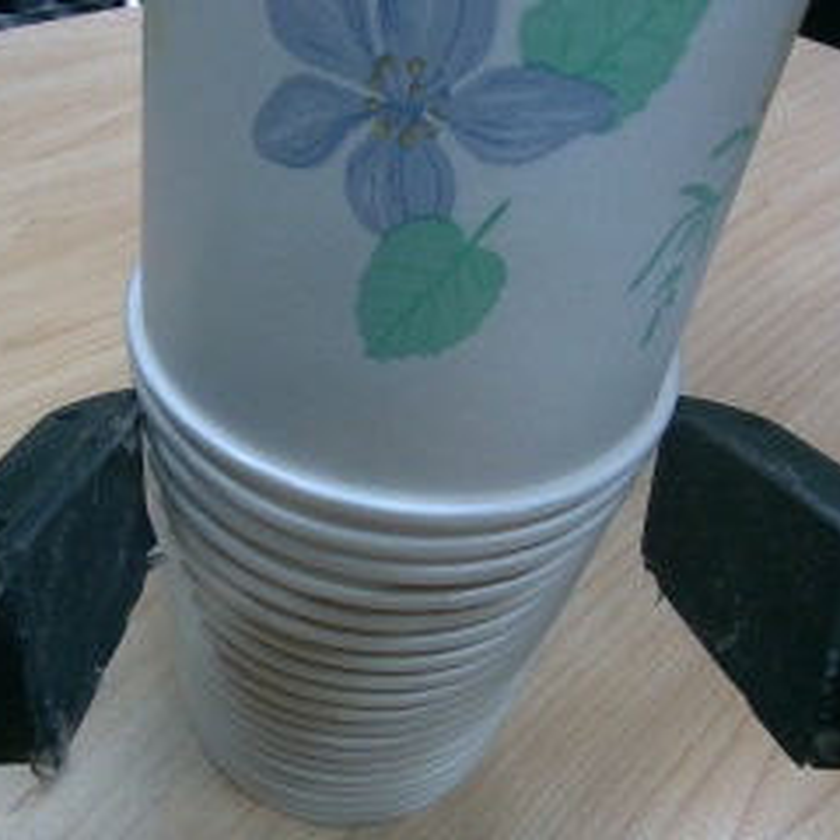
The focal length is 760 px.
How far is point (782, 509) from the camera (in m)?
0.077
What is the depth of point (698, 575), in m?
0.091
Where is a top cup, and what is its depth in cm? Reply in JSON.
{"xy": [446, 169], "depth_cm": 4.7}
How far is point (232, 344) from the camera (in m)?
0.062
